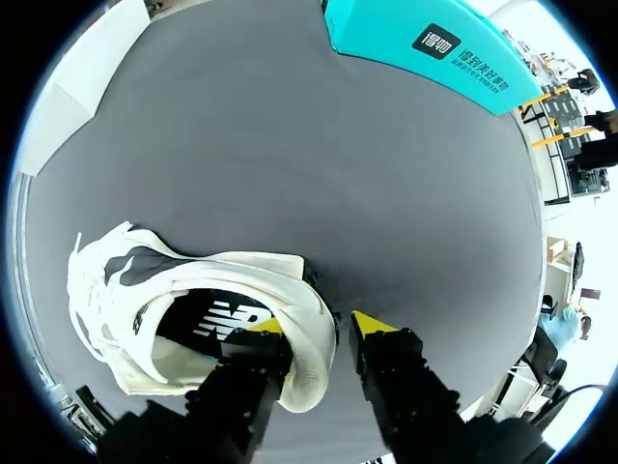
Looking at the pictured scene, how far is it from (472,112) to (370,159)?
27.7 cm

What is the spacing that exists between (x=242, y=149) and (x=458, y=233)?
0.877 feet

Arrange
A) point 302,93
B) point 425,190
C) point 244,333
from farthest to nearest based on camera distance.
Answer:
point 425,190, point 302,93, point 244,333

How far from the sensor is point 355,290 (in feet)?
0.622

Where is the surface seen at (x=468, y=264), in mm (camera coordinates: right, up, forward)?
(201, -37, 227)

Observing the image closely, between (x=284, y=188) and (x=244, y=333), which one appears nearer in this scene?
(x=244, y=333)

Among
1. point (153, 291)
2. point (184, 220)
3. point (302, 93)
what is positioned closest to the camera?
point (153, 291)

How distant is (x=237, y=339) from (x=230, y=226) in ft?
0.365

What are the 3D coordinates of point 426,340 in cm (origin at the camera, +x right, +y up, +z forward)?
(13.2, -13.2, 21.1)

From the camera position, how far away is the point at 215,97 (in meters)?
0.158

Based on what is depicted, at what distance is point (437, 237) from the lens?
0.212 m

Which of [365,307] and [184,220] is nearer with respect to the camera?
[184,220]

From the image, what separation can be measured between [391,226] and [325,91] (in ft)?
0.546

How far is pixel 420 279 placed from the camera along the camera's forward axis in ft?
0.678

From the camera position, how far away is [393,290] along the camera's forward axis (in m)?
0.199

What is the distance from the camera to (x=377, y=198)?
195mm

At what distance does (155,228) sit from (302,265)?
15.1 centimetres

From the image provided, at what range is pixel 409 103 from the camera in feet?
0.683

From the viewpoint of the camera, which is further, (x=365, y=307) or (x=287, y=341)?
(x=365, y=307)

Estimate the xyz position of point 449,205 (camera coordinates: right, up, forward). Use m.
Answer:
(0.159, 0.041, 0.218)

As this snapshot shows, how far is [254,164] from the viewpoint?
0.170m

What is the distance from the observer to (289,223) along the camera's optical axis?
6.97 inches

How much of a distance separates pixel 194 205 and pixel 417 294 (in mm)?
248
